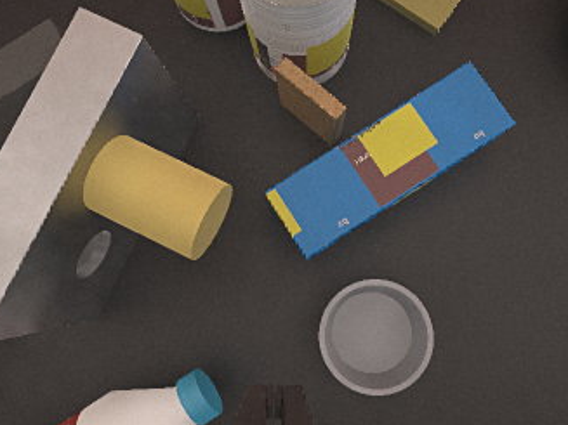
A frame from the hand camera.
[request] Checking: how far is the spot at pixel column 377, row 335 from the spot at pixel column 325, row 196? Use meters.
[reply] approximately 0.099m
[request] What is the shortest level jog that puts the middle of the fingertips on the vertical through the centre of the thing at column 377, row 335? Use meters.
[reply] approximately 0.051m
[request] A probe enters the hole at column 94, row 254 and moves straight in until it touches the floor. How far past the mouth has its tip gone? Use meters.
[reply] approximately 0.008m
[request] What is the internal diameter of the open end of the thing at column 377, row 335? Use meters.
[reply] approximately 0.062m
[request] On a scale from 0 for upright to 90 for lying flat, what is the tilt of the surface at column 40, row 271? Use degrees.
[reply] approximately 0 degrees
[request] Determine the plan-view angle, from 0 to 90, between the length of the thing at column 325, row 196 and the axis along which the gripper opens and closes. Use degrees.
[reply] approximately 34 degrees
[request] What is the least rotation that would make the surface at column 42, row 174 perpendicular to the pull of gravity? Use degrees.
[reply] approximately 0 degrees
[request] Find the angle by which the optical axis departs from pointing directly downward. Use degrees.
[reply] approximately 8 degrees
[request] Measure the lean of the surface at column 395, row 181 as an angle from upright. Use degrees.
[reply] approximately 90 degrees
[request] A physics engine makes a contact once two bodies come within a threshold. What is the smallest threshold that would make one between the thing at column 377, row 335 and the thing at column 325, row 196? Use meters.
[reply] approximately 0.027m
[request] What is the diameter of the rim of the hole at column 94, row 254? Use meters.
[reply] approximately 0.031m
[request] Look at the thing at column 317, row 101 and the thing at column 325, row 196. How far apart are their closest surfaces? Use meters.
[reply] approximately 0.010m
